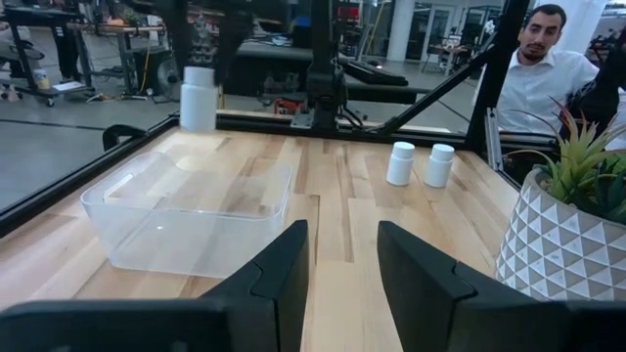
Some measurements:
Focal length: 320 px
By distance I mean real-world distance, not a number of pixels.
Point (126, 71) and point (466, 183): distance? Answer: About 338.6 cm apart.
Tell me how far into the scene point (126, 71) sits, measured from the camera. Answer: Depth: 302.4 cm.
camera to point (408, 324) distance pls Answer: 8.0 cm or so.
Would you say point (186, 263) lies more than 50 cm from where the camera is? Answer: nope
